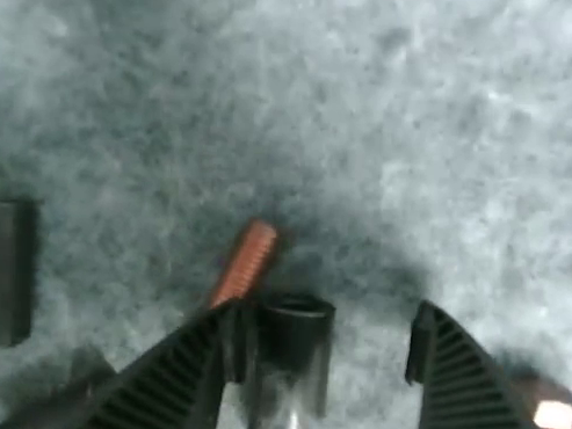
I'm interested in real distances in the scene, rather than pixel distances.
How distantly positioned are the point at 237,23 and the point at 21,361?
96 millimetres

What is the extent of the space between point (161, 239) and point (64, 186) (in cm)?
2.7

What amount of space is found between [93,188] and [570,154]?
4.36 inches

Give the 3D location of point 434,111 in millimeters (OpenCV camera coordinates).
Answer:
(34, -23, 120)

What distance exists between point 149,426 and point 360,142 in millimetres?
74

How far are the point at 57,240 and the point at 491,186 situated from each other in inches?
4.05

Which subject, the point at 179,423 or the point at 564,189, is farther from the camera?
the point at 564,189

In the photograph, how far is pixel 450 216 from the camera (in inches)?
4.76

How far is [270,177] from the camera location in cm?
12.2

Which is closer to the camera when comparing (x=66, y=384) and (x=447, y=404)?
(x=447, y=404)

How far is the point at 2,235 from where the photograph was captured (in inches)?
4.45

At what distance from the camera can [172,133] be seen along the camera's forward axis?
12.3 cm

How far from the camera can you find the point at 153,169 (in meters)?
0.124

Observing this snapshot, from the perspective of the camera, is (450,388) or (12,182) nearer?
(450,388)

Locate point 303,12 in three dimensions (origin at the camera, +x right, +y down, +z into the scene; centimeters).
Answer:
(0.4, -4.6, 12.0)

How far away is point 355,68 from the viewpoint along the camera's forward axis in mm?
120

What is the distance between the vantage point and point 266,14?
0.120m

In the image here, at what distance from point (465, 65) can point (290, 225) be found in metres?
0.054

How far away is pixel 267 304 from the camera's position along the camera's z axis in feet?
0.365

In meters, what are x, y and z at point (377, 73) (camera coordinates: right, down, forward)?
(0.021, -0.032, 0.120)

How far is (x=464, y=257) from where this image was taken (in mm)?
121
